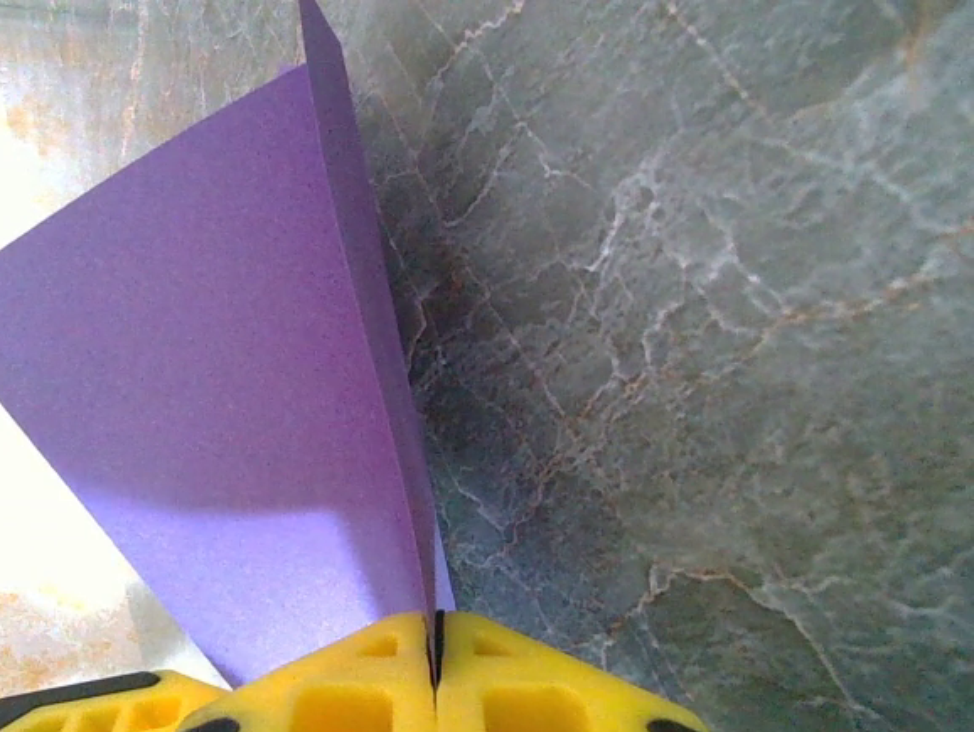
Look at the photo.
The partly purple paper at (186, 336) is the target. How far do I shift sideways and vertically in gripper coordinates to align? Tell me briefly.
You'd move 48 millimeters left and 30 millimeters up.
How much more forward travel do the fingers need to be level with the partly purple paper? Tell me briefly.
46 millimeters or so.
